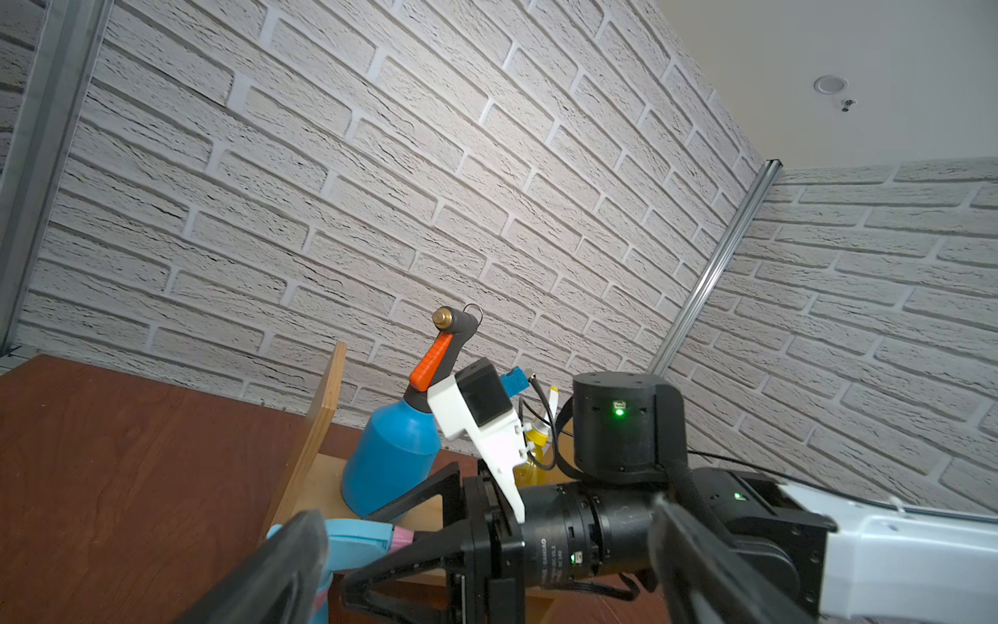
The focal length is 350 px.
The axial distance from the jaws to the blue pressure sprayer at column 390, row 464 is 0.214m.
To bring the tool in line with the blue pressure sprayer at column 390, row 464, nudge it left.
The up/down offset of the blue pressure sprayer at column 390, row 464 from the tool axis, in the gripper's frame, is 0.215m down.
